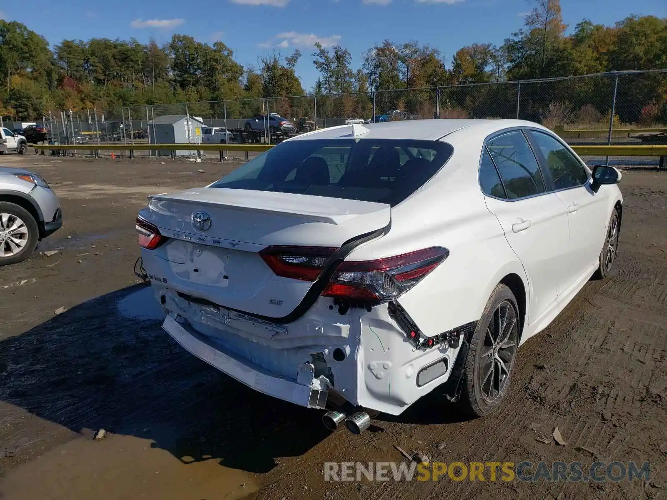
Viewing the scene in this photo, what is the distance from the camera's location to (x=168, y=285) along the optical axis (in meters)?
3.08

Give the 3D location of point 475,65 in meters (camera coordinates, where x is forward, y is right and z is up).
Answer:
(54.59, 14.70, 19.05)

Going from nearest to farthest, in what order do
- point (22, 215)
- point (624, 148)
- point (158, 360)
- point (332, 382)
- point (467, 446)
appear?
point (332, 382) → point (467, 446) → point (158, 360) → point (22, 215) → point (624, 148)

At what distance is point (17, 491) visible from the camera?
2.63 meters

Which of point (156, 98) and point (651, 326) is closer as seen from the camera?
point (651, 326)

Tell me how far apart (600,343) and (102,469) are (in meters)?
3.55

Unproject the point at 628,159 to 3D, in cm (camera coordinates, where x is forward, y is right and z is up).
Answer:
(1714, 956, 293)

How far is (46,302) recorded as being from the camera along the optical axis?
17.7ft

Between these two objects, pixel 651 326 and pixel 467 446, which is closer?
pixel 467 446

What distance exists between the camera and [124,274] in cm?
632

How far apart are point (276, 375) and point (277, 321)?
1.00 ft

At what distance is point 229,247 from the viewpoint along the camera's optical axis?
8.75 feet

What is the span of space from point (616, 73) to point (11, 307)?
15.3 metres

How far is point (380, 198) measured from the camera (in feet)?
9.34

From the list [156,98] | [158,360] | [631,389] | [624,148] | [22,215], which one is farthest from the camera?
[156,98]

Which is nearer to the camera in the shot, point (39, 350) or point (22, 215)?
point (39, 350)

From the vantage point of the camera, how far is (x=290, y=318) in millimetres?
2479

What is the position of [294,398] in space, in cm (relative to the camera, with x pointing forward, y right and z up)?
(249, -18, -70)

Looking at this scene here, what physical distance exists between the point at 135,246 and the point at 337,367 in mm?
6096

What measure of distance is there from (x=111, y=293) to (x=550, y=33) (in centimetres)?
5444

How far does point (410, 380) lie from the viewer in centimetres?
245

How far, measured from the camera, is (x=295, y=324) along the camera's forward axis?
2486mm

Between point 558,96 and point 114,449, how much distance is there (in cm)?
1734
